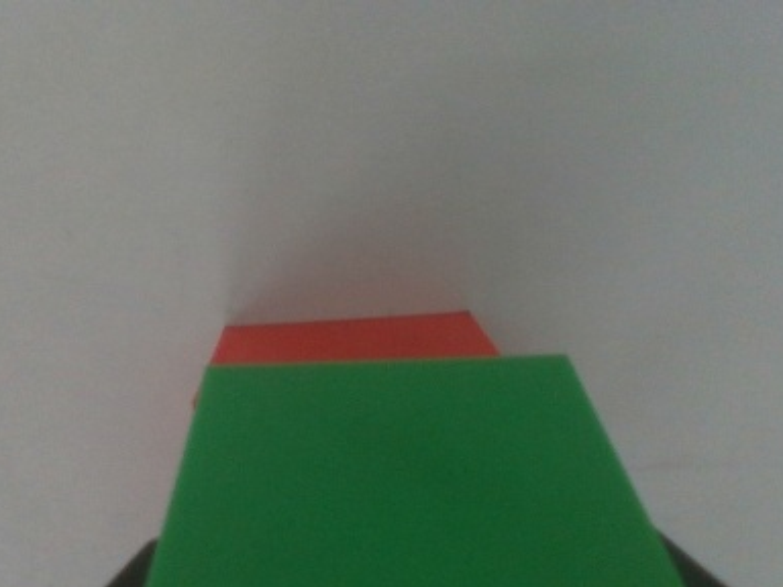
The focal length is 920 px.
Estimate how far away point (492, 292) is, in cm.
18.4
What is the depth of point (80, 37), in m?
0.167
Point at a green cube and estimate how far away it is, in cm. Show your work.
Position in the image: (412, 581)
Edges: (158, 545), (661, 545)
Size in the image = 661 - 158 = 503 px
Physical size ≈ 5.3 cm
Distance = focal length * physical size / size in the image = 920 * 5.3 / 503 = 9.7 cm
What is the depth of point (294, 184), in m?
0.176
